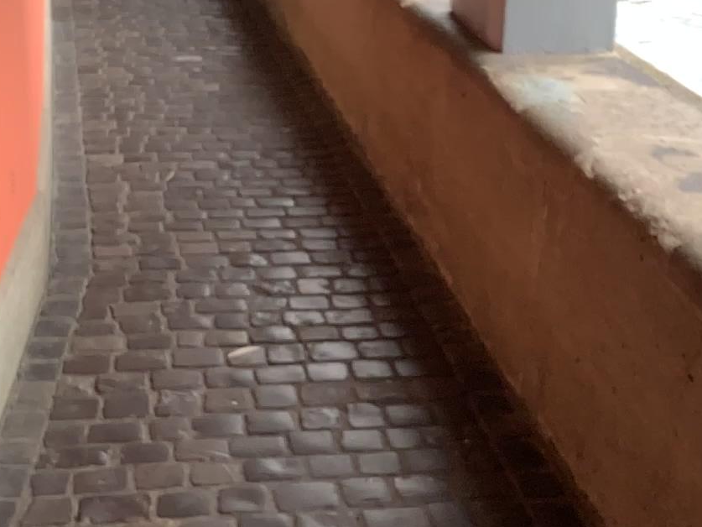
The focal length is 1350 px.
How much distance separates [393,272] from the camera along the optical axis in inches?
134

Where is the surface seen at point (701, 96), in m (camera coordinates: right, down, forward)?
(0.72, -0.34, 2.78)

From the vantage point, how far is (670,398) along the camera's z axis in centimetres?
208

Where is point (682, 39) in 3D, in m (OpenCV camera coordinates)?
(0.74, -0.50, 3.00)

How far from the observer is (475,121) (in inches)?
121

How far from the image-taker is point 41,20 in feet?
11.1

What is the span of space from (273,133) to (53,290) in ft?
4.52

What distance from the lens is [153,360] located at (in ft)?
9.59

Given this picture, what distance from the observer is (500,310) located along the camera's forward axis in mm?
2961

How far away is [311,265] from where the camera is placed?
134 inches

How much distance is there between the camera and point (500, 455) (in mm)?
2613

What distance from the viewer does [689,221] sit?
6.95ft

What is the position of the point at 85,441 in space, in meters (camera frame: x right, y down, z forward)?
(-0.51, 0.34, 2.61)
